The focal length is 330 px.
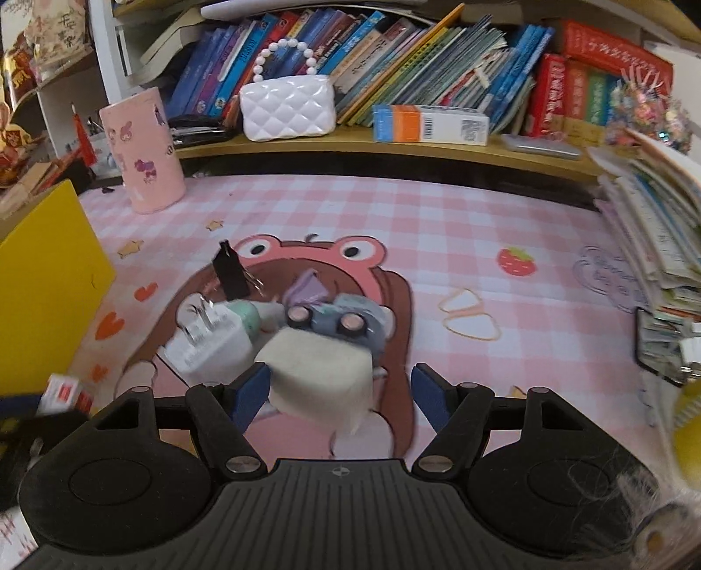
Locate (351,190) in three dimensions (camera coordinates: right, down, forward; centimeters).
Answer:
(1.5, -11.9, 37.1)

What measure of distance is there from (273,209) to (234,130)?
0.221 m

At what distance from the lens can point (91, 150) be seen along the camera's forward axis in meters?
0.479

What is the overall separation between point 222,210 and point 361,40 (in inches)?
11.55

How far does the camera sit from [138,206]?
1.240ft

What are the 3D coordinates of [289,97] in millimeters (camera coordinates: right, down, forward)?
(-64, -254, 371)

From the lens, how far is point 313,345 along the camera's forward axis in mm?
155

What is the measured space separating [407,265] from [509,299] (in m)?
0.088

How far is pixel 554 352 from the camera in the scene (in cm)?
19.0

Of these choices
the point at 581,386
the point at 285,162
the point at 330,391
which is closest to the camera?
the point at 330,391

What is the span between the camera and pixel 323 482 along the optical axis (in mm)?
51

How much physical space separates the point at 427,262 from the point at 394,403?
0.132 meters

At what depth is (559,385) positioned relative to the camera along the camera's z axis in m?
0.172

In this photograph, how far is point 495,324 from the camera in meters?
0.214

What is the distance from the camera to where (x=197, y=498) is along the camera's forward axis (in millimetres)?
44

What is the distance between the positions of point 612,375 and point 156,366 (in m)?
0.331

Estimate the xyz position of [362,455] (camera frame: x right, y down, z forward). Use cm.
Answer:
(1.2, 8.7, 15.9)

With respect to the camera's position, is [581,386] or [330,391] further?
[581,386]

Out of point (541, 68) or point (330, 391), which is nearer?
point (330, 391)

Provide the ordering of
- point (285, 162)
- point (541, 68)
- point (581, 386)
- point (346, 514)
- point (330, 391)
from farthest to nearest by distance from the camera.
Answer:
1. point (285, 162)
2. point (541, 68)
3. point (581, 386)
4. point (330, 391)
5. point (346, 514)

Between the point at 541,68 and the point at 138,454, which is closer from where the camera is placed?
the point at 138,454

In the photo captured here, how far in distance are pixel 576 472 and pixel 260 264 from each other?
0.271m

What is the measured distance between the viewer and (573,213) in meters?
0.317
